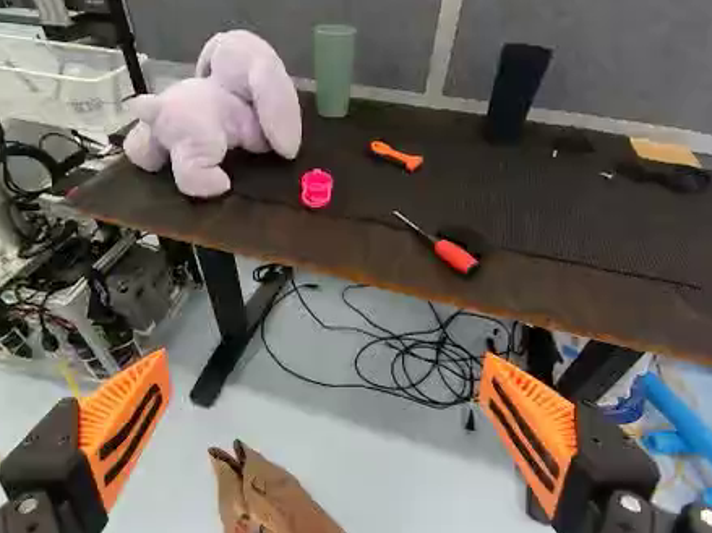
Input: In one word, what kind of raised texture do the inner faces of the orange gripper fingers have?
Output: Ridged
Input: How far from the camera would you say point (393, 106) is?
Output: About 95.3 cm
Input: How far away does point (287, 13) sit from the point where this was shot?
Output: About 95.5 cm
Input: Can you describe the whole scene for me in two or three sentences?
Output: A dark-topped table stands against a grey panelled wall, holding a lilac plush toy, a green cup, a red-handled screwdriver and a few other small items. Black cables lie tangled on the pale floor underneath, and there is a cluttered area of equipment and a white basket to the left. Two orange gripper fingers reach in from the bottom corners, with a brown paper bag between them.
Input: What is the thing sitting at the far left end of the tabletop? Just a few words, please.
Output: A lilac plush toy
